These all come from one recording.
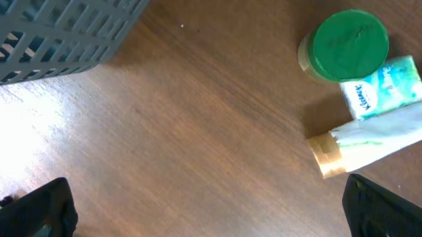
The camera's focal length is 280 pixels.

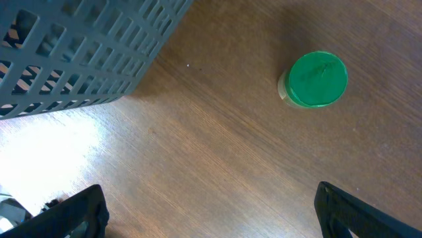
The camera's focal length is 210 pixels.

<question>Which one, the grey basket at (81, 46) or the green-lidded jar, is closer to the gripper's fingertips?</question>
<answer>The grey basket.</answer>
